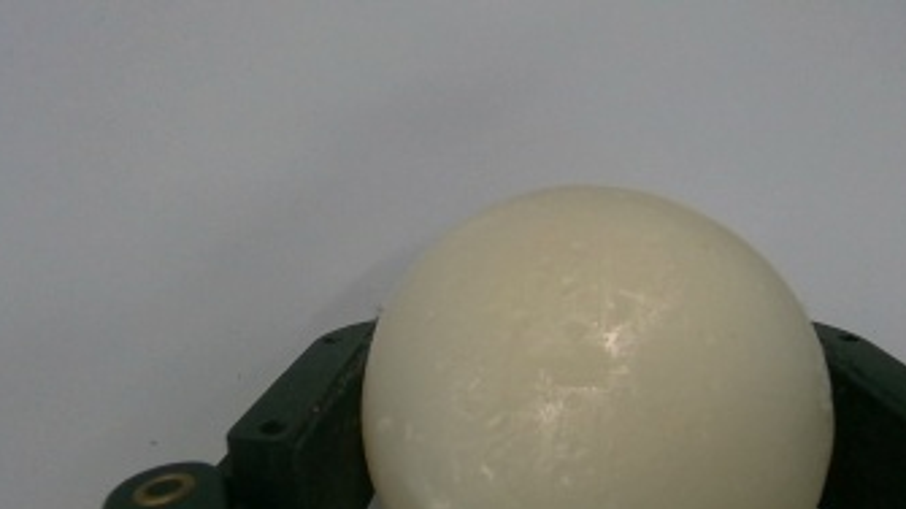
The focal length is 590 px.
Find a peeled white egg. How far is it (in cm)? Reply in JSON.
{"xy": [599, 404], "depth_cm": 6.4}
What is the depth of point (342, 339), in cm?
8.7
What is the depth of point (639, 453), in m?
0.06
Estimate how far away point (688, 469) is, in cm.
6.3
